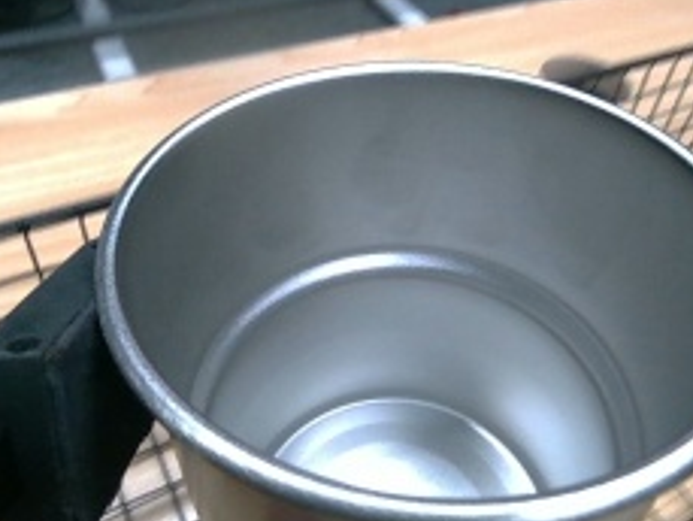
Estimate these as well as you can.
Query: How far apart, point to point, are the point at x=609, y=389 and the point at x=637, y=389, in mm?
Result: 6 millimetres
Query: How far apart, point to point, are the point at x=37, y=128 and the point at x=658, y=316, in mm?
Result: 278 millimetres
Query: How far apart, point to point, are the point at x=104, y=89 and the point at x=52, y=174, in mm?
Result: 64 millimetres
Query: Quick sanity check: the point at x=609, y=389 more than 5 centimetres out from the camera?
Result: Yes
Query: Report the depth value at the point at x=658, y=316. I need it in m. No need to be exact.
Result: 0.09 metres
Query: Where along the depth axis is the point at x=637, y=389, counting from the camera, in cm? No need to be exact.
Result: 9 centimetres
